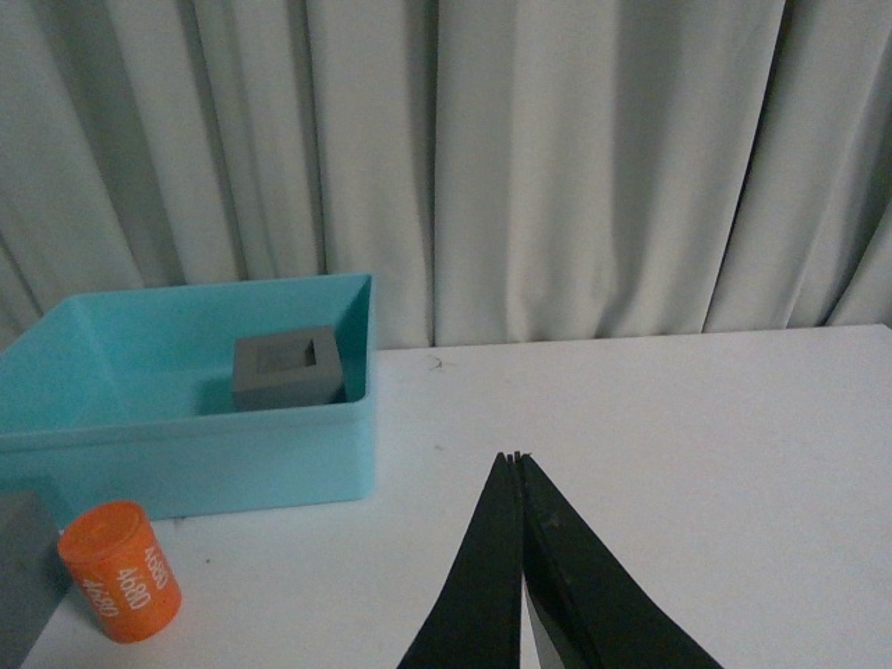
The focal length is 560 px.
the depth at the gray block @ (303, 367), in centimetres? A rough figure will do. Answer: about 46 cm
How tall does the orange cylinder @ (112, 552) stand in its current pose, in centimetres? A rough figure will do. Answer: about 8 cm
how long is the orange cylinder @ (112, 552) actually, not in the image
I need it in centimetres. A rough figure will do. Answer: about 9 cm
